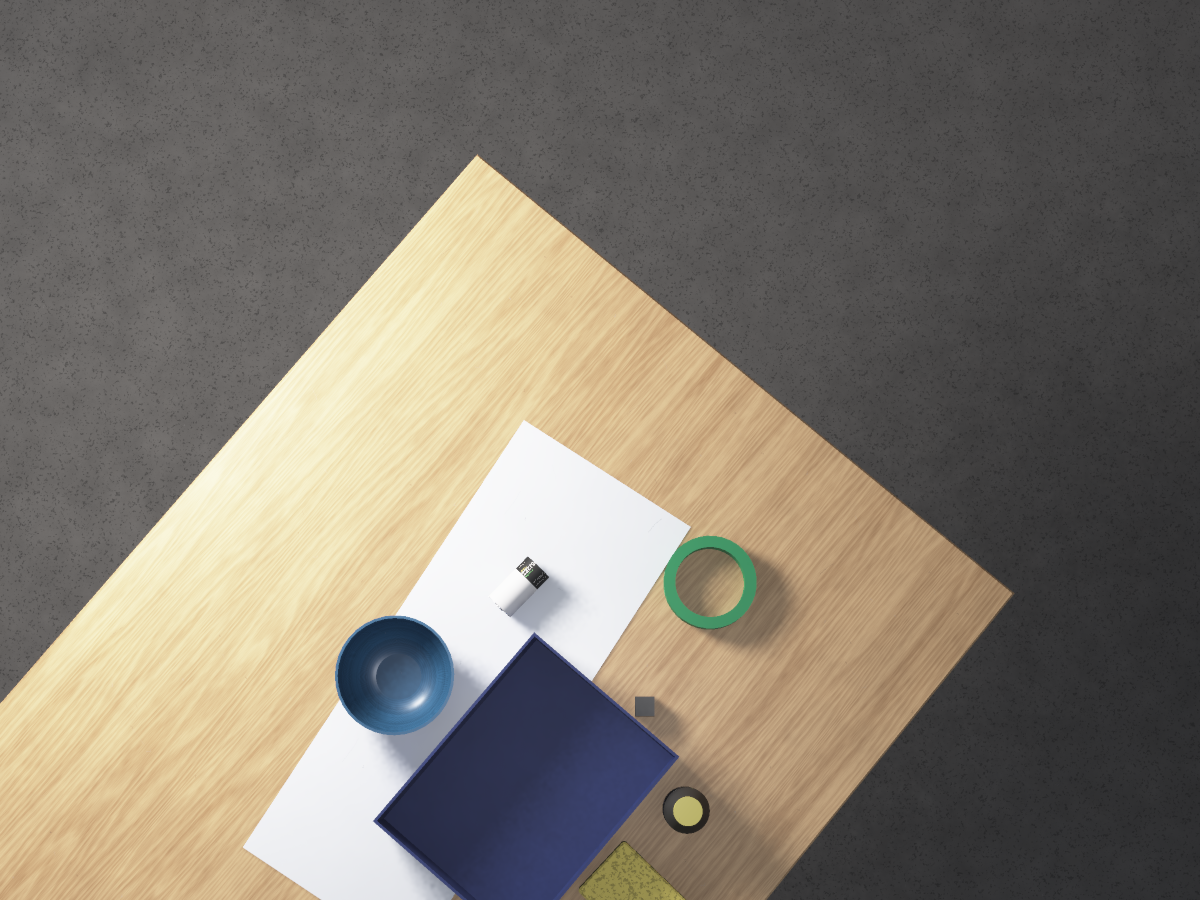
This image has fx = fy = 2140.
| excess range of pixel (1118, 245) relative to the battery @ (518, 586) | 1.06 m. |
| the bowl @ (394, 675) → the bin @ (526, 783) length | 0.18 m. |
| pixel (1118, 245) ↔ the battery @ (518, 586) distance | 1.47 m. |
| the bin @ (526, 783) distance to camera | 2.31 m. |
